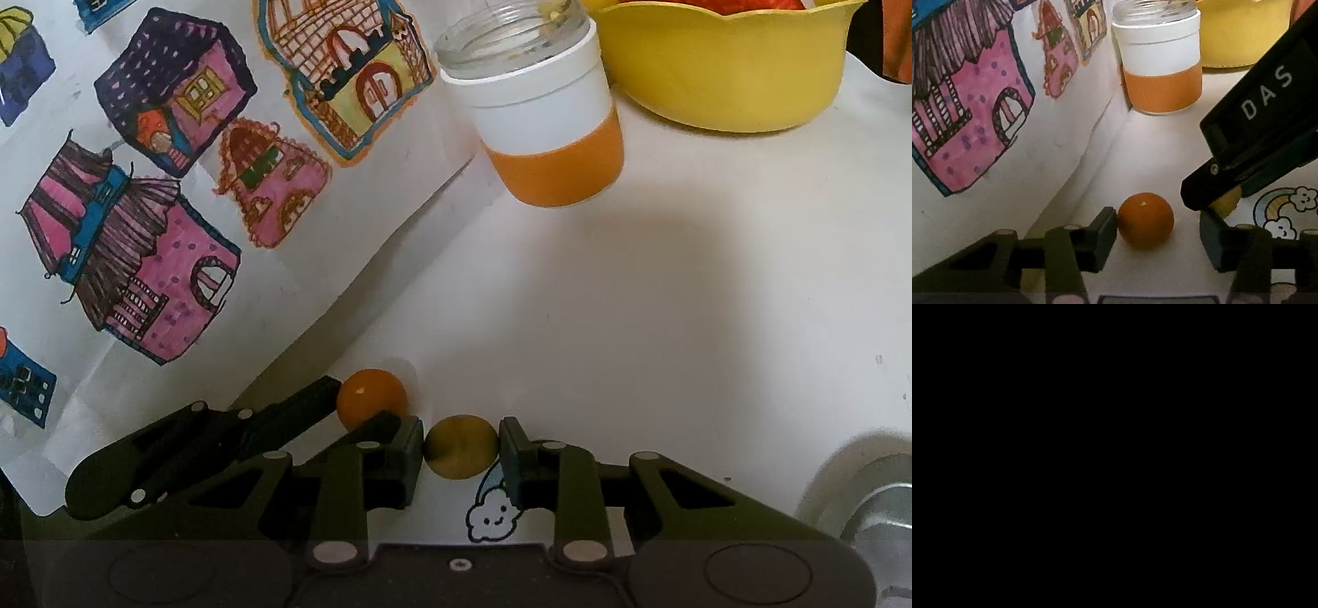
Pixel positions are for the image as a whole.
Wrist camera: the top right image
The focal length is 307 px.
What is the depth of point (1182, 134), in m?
0.266
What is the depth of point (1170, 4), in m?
0.272
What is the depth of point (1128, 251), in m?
0.169
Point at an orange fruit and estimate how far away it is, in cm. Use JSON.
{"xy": [1146, 220], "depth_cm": 16.1}
